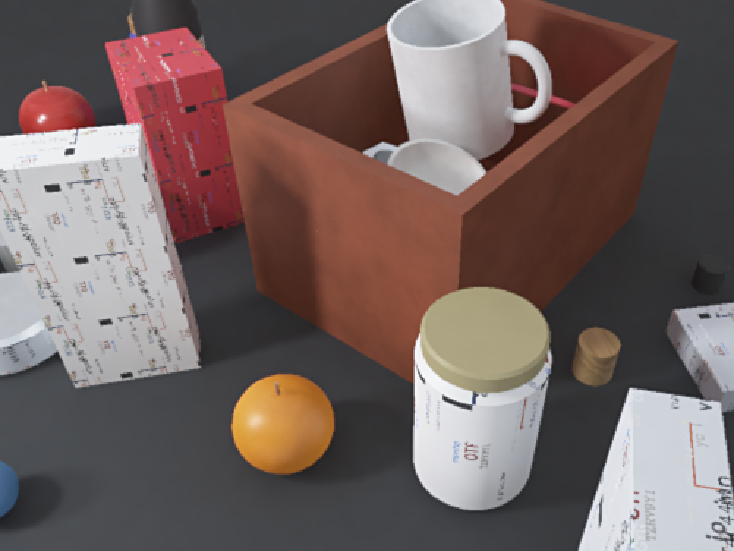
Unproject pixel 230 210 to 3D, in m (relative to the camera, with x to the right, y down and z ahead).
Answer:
(-0.122, -0.058, 0.689)

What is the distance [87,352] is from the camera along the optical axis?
53.7 centimetres

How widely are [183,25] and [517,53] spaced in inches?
13.27

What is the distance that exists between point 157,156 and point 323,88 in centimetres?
15.4

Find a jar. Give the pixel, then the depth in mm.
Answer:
(479, 396), 391 mm

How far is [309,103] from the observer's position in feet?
1.857

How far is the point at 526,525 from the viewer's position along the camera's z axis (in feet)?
1.489

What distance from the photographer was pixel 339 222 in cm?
50.2

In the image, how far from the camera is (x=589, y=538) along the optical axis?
0.348 meters

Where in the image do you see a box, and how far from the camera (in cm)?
(180, 128), 62.1 cm

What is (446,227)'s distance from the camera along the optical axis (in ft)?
1.421

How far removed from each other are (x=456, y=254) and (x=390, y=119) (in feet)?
0.816

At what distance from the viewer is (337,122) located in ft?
1.968

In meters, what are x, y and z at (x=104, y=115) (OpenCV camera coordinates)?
(-0.289, -0.177, 0.863)

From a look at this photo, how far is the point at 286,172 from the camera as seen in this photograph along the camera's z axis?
51.2 centimetres
